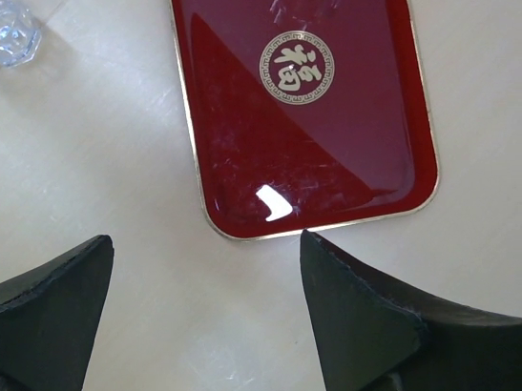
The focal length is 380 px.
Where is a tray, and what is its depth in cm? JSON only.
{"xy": [341, 143], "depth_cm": 27.8}
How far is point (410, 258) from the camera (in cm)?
27.7
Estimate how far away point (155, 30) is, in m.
0.282
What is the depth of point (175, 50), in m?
0.282
